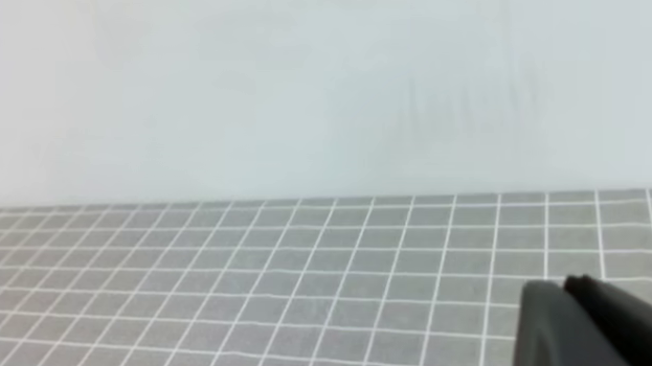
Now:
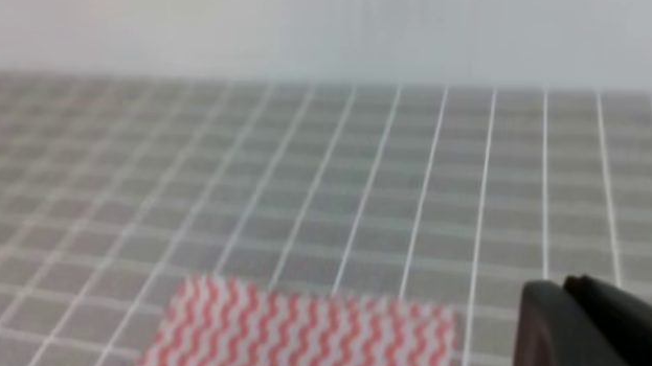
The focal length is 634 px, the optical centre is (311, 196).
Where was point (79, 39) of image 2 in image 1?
[163, 171]
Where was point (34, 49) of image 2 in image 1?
[124, 183]
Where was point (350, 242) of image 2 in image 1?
[425, 355]
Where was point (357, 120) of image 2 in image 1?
[421, 229]
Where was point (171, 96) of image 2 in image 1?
[247, 217]
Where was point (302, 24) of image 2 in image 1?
[362, 144]
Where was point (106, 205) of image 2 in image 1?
[197, 329]
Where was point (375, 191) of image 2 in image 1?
[444, 302]
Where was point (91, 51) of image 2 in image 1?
[175, 181]
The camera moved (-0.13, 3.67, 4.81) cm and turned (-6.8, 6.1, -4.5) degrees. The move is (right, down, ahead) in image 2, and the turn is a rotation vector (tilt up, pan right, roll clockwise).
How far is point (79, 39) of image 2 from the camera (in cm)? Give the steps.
Same point in image 1: (163, 171)
Lens distortion: small
Corrected for the turn = (163, 171) rotated by (6.8, -6.1, 4.5) degrees = (93, 78)
Parallax in y = 78 − 39 = 39 px
Pixels from centre = 78 − 196 = -118 px
Depth = (focal length × move down − pixels from centre × move ahead) ÷ parallax = (634 × 3.67 − (-118) × 4.81) ÷ 39 = (2326.78 − (-567.58)) ÷ 39 = 2894.36 ÷ 39 = 74.2 cm
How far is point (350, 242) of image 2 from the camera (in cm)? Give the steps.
Same point in image 1: (425, 355)
Lens distortion: small
Corrected for the turn = (425, 355) rotated by (6.8, -6.1, 4.5) degrees = (345, 281)
Parallax in y = 281 − 242 = 39 px
Pixels from centre = 281 − 196 = 85 px
Depth = (focal length × move down − pixels from centre × move ahead) ÷ parallax = (634 × 3.67 − 85 × 4.81) ÷ 39 = (2326.78 − 408.85) ÷ 39 = 1917.93 ÷ 39 = 49.2 cm
